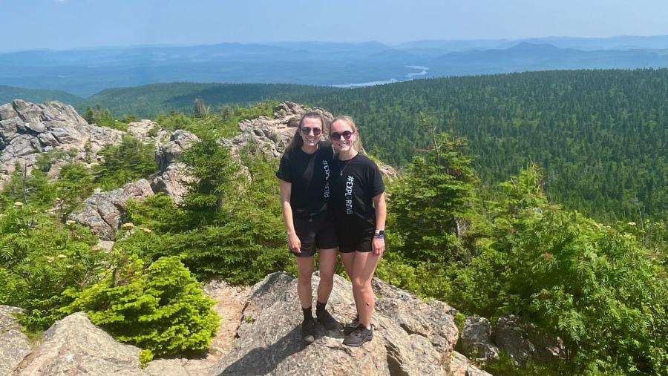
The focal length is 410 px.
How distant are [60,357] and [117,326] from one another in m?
0.98

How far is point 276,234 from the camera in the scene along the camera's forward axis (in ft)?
34.0

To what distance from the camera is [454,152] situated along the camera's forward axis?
1595 centimetres

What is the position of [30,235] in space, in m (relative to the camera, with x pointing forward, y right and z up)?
(9.26, -6.79, -1.06)

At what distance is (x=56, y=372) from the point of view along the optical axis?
16.1ft

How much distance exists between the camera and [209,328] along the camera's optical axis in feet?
22.0

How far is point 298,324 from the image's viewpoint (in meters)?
5.86

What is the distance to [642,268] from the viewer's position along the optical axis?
6992mm

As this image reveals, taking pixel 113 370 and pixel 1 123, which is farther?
pixel 1 123

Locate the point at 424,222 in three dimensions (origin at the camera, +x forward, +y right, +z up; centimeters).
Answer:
(1661, 365, -140)

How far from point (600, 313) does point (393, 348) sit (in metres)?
3.78

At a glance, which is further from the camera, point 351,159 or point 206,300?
point 206,300

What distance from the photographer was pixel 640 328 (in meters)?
6.88

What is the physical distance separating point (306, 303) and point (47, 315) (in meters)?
4.17

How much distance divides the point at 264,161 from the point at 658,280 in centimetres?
3241

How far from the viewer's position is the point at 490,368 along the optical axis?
7.53m

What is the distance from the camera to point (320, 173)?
468cm

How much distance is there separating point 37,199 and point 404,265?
32801mm

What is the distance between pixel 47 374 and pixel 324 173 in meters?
4.05

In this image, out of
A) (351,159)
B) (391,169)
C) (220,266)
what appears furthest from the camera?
(391,169)

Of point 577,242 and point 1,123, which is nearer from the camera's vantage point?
point 577,242

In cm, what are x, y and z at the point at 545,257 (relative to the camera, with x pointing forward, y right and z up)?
(729, 373, -123)

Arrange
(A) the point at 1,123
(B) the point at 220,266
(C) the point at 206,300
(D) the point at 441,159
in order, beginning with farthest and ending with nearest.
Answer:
(A) the point at 1,123 → (D) the point at 441,159 → (B) the point at 220,266 → (C) the point at 206,300
